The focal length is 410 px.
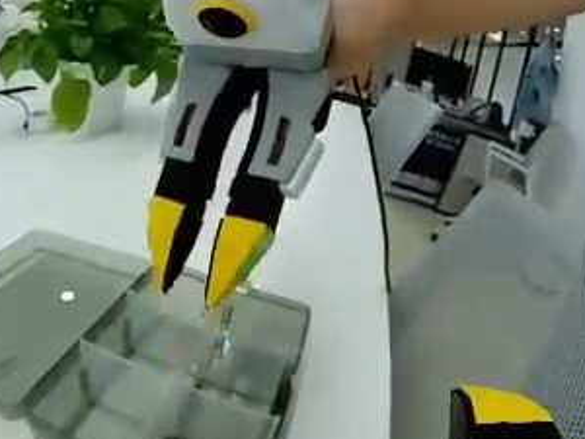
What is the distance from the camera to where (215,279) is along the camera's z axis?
191 millimetres

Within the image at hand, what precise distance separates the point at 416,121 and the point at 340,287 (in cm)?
92.6

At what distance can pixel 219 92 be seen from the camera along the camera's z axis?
0.209m

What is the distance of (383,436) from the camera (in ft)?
0.800

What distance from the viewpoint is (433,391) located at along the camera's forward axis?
0.919 feet

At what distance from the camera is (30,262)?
272mm

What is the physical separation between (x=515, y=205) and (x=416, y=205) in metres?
2.869

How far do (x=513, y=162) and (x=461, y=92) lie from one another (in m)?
1.175

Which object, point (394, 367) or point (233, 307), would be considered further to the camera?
point (394, 367)

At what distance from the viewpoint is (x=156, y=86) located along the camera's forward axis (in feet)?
2.127

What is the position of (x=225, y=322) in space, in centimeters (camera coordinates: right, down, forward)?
(-4.7, 7.5, 29.0)

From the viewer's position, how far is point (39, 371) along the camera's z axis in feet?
0.601

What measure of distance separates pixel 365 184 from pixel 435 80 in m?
2.983

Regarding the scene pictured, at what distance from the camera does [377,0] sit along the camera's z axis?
234 millimetres

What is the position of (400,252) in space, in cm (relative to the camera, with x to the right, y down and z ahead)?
(61.1, 18.3, 225.1)

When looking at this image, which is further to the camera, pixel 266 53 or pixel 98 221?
pixel 98 221

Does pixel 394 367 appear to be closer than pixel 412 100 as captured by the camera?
Yes
